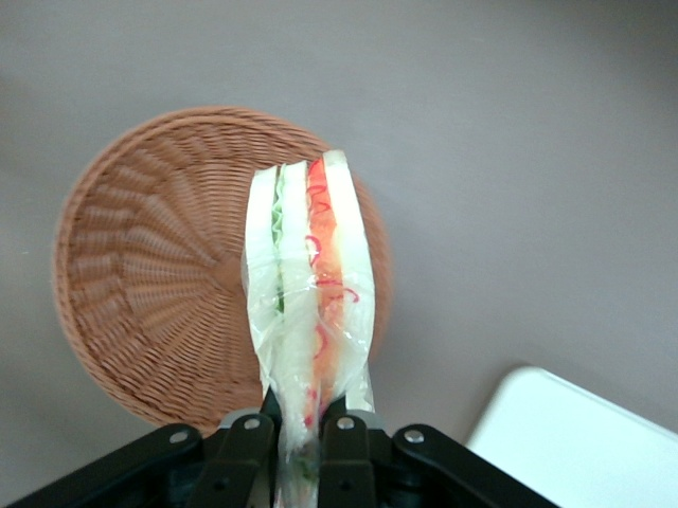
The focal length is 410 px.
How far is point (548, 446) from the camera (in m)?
0.427
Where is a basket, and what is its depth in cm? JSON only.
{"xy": [152, 306], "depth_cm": 39.9}
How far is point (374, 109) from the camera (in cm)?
39.2
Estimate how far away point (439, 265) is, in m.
0.409
